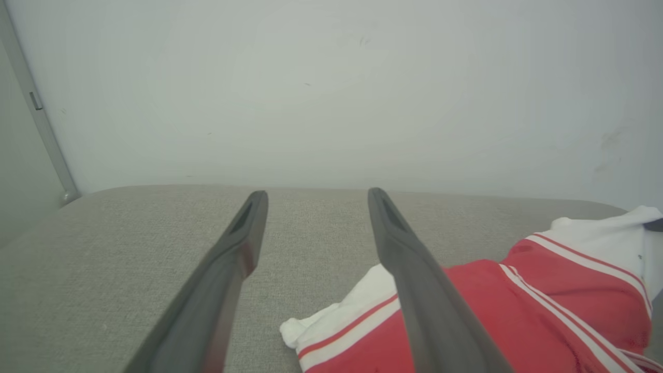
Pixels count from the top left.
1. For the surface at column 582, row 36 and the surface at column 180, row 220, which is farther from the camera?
The surface at column 582, row 36.
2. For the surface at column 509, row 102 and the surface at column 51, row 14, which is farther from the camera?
The surface at column 509, row 102.
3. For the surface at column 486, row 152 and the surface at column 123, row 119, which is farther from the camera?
The surface at column 486, row 152.
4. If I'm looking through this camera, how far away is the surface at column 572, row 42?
53.0 cm.
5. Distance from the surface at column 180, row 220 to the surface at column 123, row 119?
35.1 cm.
